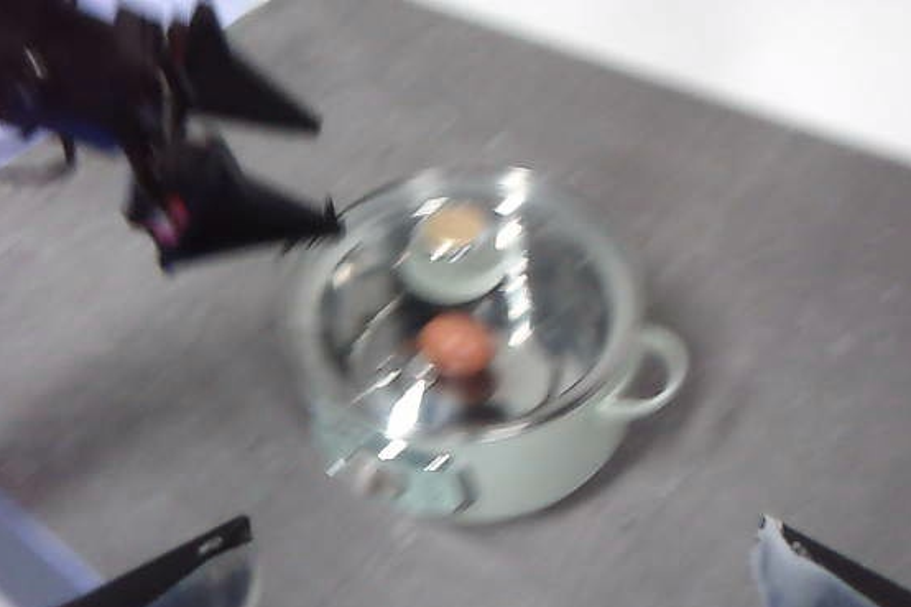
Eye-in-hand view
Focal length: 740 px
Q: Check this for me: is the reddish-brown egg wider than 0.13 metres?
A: No.
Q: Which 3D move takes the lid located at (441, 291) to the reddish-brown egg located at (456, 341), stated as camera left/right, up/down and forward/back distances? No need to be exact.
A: 0.00 metres right, 0.03 metres down and 0.07 metres forward.
